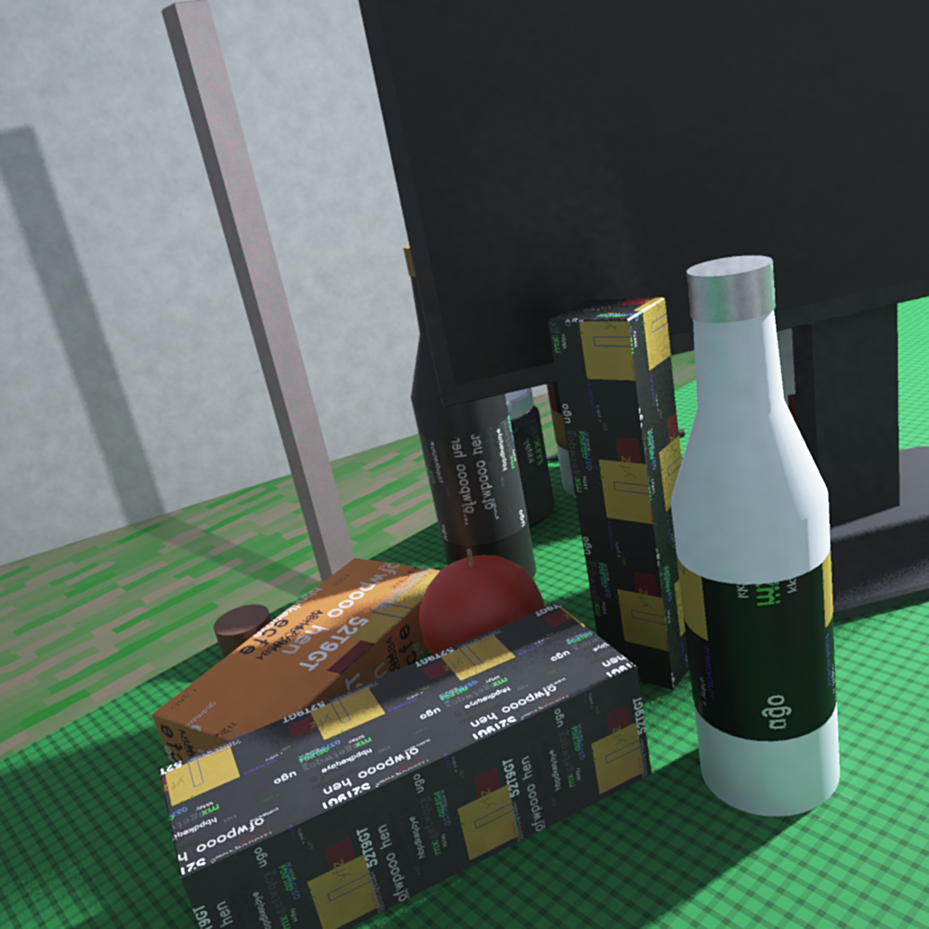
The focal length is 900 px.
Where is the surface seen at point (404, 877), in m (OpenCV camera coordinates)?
(-0.025, 0.173, 0.376)

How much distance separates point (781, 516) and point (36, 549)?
3.187 metres

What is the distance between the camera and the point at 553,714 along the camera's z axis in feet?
1.264

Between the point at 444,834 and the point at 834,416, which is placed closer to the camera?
the point at 444,834

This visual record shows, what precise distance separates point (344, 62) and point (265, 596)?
1807 millimetres

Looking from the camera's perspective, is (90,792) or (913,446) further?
(913,446)

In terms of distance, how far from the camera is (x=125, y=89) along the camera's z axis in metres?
2.802

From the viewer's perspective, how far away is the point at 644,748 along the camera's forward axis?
413 millimetres

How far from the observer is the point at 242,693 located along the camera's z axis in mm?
488

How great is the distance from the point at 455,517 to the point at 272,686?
16.0 cm

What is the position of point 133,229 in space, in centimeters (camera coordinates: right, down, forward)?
(-107.7, -76.2, 292.0)

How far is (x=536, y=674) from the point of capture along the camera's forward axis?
406mm

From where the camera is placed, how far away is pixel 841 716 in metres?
0.432

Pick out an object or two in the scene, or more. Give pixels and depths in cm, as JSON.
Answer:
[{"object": "bottle", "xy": [753, 559], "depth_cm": 33.9}]

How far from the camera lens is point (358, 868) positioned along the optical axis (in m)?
0.364

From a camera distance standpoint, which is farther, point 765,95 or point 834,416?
point 834,416

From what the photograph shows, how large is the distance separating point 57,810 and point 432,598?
22.8 cm

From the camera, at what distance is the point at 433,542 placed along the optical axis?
2.268ft
